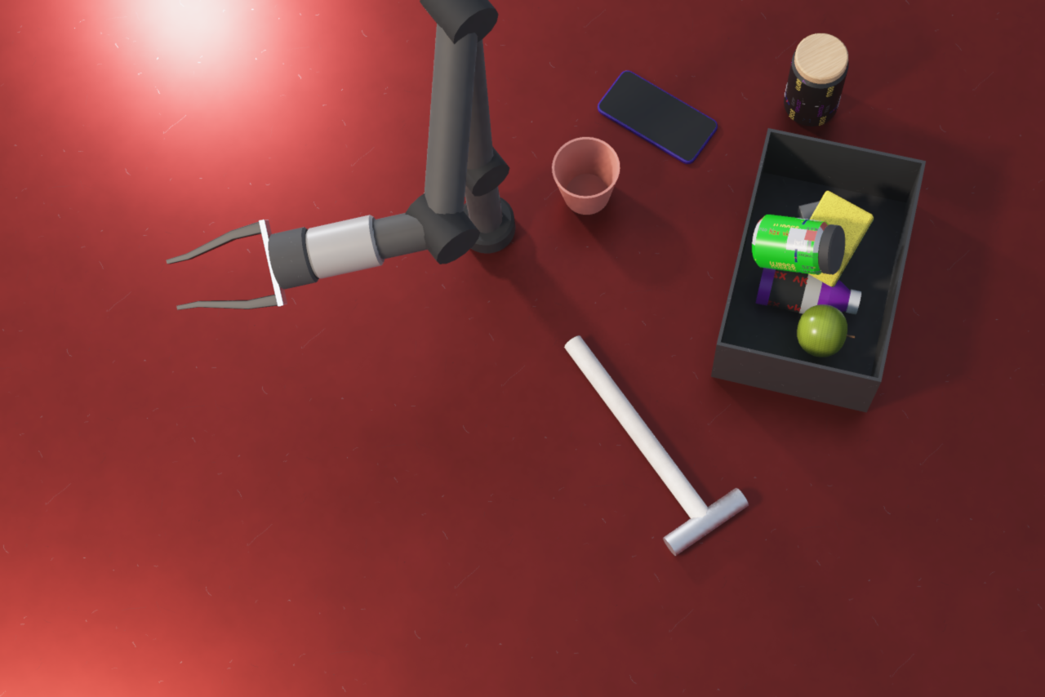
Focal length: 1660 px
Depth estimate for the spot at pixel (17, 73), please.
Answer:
Around 8 feet
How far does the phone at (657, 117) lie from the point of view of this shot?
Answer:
Around 7 feet
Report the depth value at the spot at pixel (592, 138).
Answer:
Around 7 feet
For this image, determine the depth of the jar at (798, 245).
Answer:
Around 7 feet
